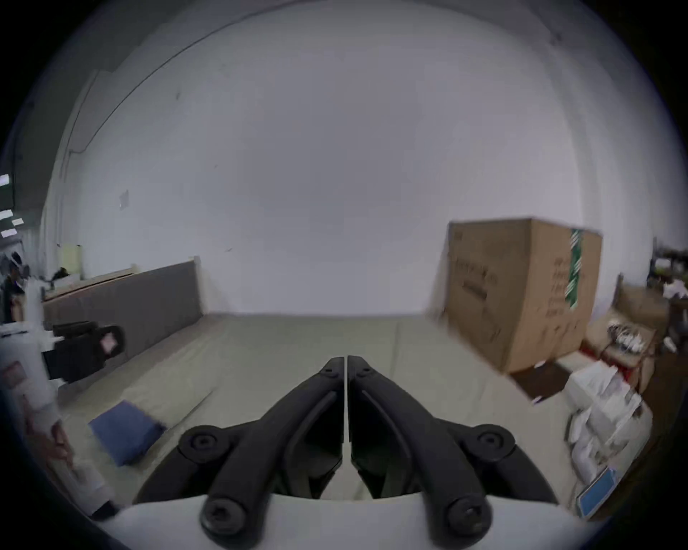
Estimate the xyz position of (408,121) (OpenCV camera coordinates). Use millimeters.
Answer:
(352, -837, 864)

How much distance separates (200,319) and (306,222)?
0.907 metres

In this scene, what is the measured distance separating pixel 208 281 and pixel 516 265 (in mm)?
1560

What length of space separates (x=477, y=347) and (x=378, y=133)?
3.686ft

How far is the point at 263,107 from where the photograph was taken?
2.941 feet

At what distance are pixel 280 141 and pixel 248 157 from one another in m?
0.212

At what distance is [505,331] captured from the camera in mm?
512

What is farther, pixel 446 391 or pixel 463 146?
pixel 463 146

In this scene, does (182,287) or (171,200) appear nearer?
(182,287)

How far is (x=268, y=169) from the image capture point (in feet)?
3.227

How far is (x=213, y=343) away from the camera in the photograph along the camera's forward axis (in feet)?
2.597

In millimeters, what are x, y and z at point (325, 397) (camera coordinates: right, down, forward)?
(-7, 48, 71)

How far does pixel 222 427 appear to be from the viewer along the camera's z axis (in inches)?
14.21

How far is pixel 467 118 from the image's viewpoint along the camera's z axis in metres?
0.804

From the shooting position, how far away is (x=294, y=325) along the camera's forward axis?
39.62 inches

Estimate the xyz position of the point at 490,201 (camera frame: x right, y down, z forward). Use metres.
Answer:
(0.817, -0.415, 0.901)

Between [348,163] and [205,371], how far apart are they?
44.56 inches

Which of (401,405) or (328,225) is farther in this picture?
(328,225)

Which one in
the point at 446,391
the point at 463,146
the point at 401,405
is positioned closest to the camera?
the point at 401,405

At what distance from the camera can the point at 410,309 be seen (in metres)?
1.076

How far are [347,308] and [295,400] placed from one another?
1.041 metres

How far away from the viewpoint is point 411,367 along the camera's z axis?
61.8 centimetres

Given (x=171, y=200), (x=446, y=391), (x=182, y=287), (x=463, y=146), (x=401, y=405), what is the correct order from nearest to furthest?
(x=401, y=405)
(x=446, y=391)
(x=463, y=146)
(x=182, y=287)
(x=171, y=200)
